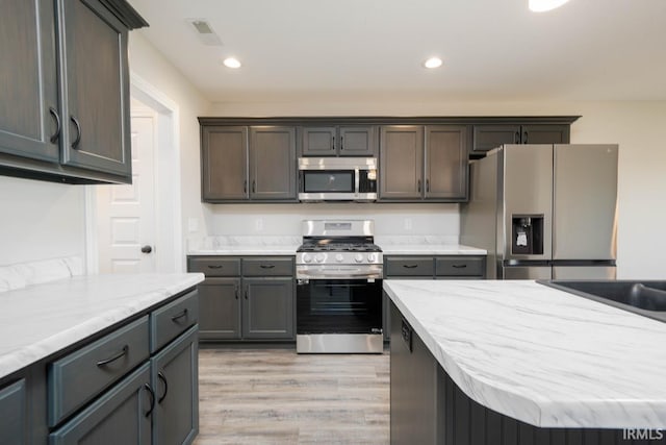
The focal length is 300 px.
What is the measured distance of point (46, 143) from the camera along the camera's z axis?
1037 mm

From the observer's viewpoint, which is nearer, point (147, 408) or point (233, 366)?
point (147, 408)

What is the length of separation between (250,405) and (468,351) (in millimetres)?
1808

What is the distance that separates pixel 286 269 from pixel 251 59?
177cm

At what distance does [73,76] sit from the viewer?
1145 millimetres

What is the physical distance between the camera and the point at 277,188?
3.04 meters

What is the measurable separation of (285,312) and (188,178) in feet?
4.91

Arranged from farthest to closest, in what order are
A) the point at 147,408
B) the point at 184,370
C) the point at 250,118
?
the point at 250,118 → the point at 184,370 → the point at 147,408

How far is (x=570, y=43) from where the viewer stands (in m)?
2.18

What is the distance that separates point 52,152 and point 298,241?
2.40 m

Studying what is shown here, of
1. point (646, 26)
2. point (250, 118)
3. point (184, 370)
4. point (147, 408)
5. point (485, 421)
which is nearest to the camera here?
point (485, 421)

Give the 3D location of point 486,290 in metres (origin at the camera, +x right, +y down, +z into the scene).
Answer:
(0.61, 0.27, 1.20)

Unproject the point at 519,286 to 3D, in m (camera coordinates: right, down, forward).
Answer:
(0.78, 0.27, 1.27)

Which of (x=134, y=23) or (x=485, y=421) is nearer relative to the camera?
(x=485, y=421)

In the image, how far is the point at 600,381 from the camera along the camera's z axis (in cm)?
51

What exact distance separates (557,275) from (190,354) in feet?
9.08

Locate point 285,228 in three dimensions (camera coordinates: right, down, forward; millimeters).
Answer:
(-525, 69, 3359)

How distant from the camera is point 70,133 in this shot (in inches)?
44.6

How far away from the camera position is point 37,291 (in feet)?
3.89

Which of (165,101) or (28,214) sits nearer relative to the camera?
(28,214)

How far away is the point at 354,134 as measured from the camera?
3020 millimetres

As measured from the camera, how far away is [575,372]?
0.54 m

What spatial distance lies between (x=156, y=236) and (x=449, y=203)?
289 cm
